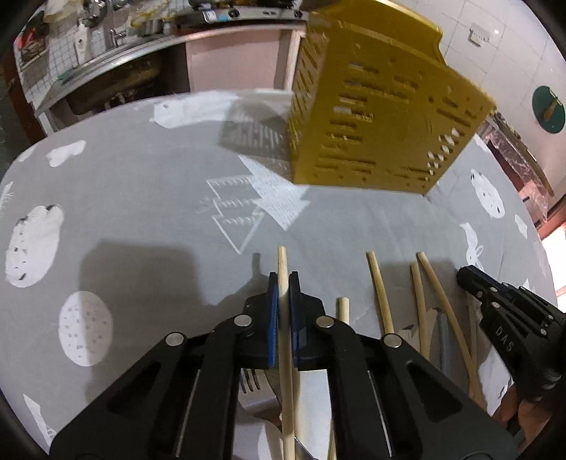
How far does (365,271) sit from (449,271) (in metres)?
0.09

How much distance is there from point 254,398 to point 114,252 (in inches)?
5.25

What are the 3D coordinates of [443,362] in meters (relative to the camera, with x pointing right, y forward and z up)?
(0.124, 0.108, -0.106)

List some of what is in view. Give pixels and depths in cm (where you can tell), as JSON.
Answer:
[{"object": "yellow slotted utensil holder", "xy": [371, 124], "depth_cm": 12.5}, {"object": "sink", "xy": [117, 78]}, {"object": "pale wooden chopstick", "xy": [282, 258], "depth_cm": 12.7}, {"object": "fork", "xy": [253, 386], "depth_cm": 9.8}]

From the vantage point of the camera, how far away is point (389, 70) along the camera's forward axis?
89 millimetres

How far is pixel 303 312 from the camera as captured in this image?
3.17 inches

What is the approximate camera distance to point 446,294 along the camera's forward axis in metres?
0.14

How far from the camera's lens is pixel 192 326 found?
4.32 inches

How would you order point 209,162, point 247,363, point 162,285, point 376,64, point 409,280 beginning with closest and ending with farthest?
1. point 247,363
2. point 376,64
3. point 162,285
4. point 409,280
5. point 209,162

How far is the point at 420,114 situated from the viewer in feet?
0.37

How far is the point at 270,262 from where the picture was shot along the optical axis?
13.7cm

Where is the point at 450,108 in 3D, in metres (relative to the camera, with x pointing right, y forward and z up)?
(0.120, 0.105, 0.083)

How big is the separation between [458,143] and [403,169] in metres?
0.06

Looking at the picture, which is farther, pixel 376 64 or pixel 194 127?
pixel 194 127

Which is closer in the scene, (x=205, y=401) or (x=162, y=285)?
(x=205, y=401)

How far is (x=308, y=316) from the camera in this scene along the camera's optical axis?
0.08 m

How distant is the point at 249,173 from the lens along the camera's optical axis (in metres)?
0.17

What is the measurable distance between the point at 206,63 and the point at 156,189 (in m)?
0.88
